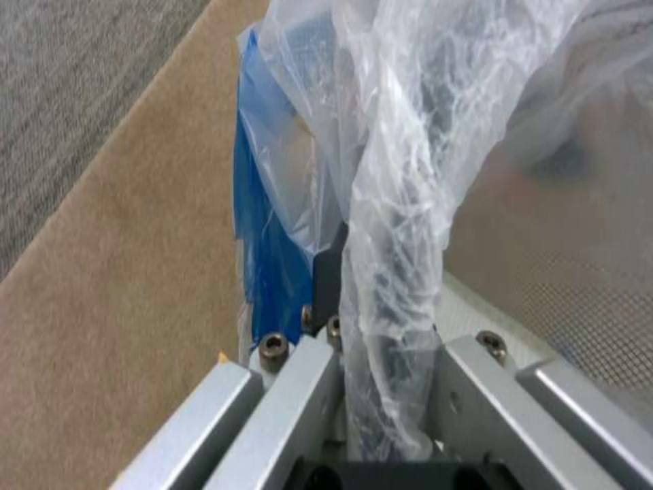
**Question:** The crinkled bag at x=408, y=171 and the point at x=611, y=349: which of them is farther from the lens?
**Answer:** the point at x=611, y=349

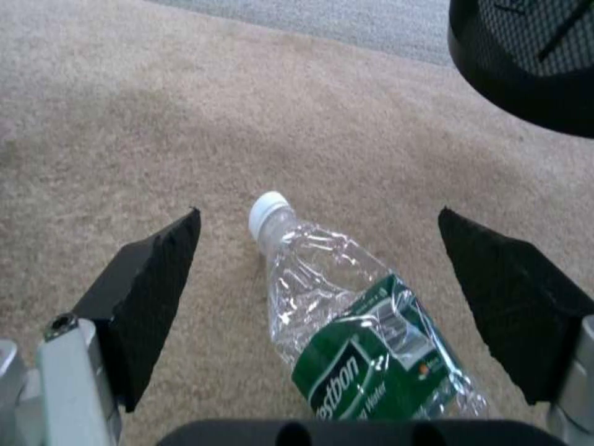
**Question:** The point at x=326, y=94 and the point at x=222, y=18: which of them is farther from the lens?
**Answer:** the point at x=222, y=18

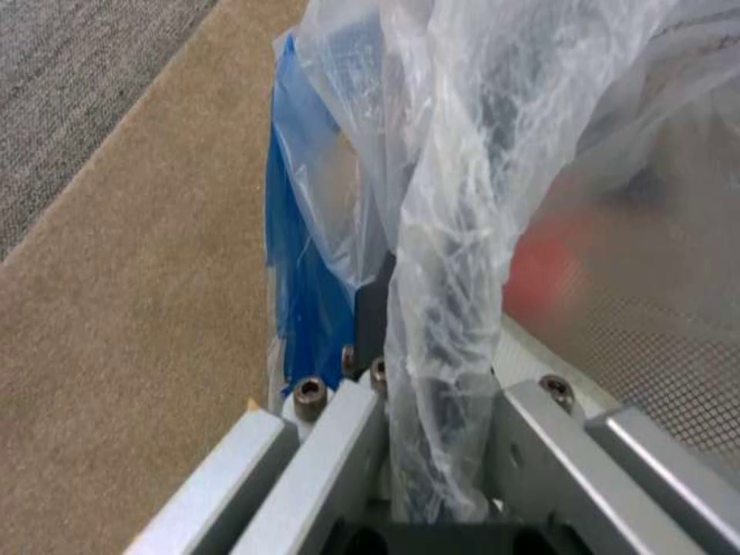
**Question:** The point at x=93, y=504 and the point at x=230, y=26: which of them is farther from the lens?
**Answer:** the point at x=230, y=26

